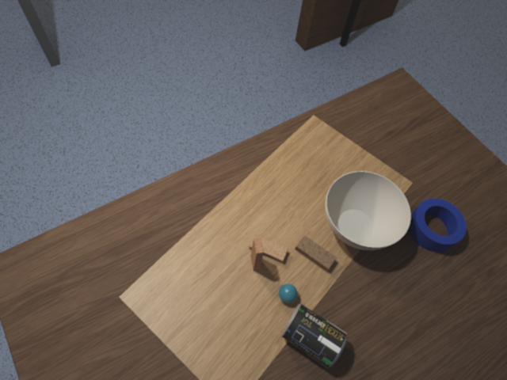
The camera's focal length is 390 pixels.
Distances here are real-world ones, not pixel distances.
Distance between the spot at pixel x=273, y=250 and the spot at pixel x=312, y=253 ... 86 millimetres
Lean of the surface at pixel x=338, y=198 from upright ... 33 degrees
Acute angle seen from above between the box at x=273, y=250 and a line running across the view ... 24 degrees
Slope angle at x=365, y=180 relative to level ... 73 degrees
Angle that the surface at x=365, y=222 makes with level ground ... 0 degrees
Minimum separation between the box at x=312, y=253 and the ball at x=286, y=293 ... 78 millimetres
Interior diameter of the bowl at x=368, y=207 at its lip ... 181 millimetres
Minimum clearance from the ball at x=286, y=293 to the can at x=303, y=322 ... 14 millimetres
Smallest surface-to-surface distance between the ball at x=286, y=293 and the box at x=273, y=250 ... 52 millimetres
